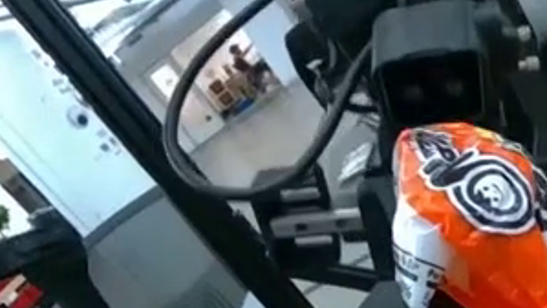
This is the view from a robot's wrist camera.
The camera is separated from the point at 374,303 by 9.1 cm.
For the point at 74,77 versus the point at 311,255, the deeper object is the point at 74,77.
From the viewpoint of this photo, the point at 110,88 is 63.2 cm away.
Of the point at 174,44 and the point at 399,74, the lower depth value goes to the point at 399,74.
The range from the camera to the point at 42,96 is 443.7 cm.
